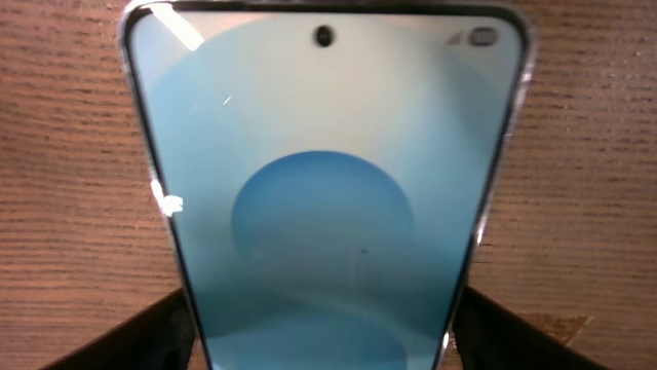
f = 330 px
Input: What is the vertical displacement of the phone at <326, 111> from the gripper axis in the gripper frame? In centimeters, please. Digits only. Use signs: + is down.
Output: -5.7
